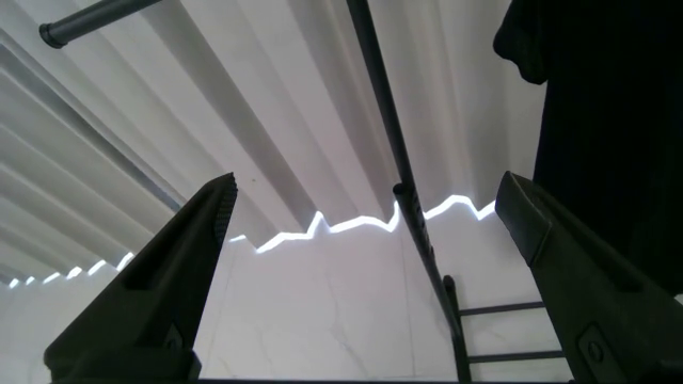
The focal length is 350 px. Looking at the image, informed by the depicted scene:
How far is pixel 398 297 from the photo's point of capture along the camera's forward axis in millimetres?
1217

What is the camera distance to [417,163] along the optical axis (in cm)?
118.8

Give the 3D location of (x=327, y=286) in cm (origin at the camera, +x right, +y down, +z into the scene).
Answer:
(-4.0, 35.8, 133.4)

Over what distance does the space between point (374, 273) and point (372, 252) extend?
0.283 feet

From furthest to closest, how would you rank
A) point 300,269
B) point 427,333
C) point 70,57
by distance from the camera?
point 300,269 → point 427,333 → point 70,57

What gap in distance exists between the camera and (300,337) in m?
1.250

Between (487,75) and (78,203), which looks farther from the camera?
(78,203)

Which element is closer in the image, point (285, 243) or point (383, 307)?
point (383, 307)

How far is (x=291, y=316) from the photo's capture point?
1313 mm

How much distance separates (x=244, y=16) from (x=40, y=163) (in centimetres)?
107.3

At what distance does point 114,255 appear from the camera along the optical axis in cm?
176.0

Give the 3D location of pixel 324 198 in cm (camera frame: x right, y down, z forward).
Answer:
(-4.8, 2.1, 132.9)

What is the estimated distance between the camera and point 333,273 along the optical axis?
1354 millimetres

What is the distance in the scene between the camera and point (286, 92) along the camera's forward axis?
37.96 inches

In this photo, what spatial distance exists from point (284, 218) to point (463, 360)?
804 millimetres

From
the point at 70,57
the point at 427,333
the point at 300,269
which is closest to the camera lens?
the point at 70,57

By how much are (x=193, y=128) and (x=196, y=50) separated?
9.69 inches

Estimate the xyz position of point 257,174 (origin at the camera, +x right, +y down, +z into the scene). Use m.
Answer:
(-0.275, -0.066, 1.196)

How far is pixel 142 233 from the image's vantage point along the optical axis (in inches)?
64.78

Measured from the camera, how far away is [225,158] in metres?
1.139

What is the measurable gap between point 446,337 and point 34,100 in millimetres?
1502

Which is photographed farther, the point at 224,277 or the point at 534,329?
the point at 224,277

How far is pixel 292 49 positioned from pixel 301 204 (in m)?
0.656
